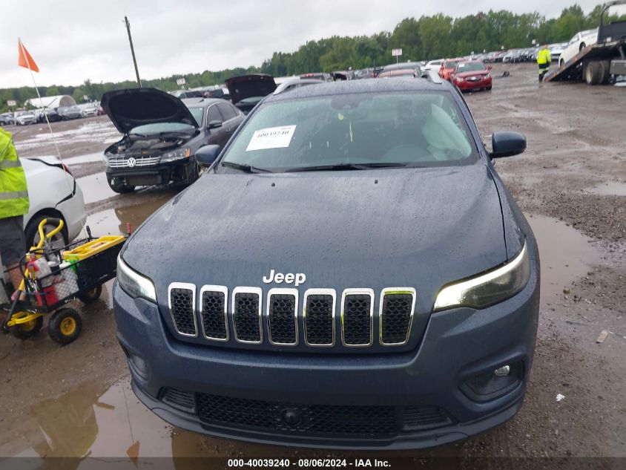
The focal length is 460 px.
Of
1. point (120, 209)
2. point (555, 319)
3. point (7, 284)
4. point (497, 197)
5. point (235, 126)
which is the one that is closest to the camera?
point (497, 197)

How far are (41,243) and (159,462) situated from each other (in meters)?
2.36

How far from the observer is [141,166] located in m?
7.77

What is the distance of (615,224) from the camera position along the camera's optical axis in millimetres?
4991

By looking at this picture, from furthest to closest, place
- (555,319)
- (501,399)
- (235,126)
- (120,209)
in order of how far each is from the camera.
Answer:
1. (235,126)
2. (120,209)
3. (555,319)
4. (501,399)

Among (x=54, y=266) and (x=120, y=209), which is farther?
(x=120, y=209)

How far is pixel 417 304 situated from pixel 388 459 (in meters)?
1.01

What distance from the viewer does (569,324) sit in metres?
3.32

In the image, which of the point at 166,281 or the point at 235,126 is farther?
the point at 235,126

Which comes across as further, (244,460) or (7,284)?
(7,284)

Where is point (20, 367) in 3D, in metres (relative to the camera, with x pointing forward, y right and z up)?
(3.45, -2.18, -0.99)

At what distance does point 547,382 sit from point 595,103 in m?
15.3

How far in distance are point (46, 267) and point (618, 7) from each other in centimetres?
2139

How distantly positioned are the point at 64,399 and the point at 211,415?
153 centimetres

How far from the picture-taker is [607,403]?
255 centimetres

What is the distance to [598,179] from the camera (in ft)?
22.2

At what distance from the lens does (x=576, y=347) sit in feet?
10.0

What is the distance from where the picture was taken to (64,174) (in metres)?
5.09

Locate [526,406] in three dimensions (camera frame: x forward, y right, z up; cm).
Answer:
(257, 119, -95)

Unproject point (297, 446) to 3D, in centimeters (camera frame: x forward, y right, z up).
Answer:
(196, -6, -90)

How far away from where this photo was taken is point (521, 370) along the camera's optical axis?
197 cm

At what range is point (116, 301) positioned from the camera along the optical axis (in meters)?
2.26

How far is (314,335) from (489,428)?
814 millimetres
